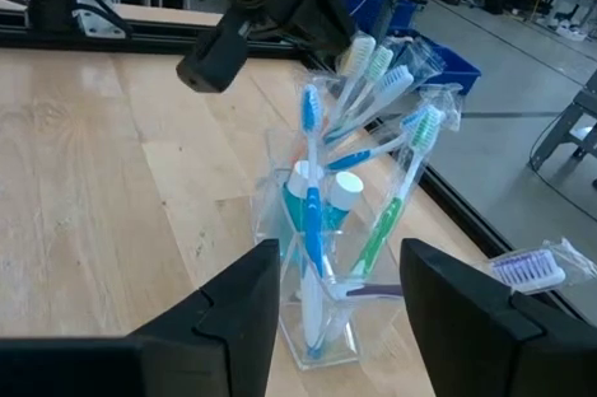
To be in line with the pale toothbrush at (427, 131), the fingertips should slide 7 cm right.
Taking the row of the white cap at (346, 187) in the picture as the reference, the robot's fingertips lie below it.
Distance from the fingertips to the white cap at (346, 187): 19 cm.
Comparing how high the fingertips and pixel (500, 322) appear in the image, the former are higher.
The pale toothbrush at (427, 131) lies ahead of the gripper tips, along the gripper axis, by 17 cm.
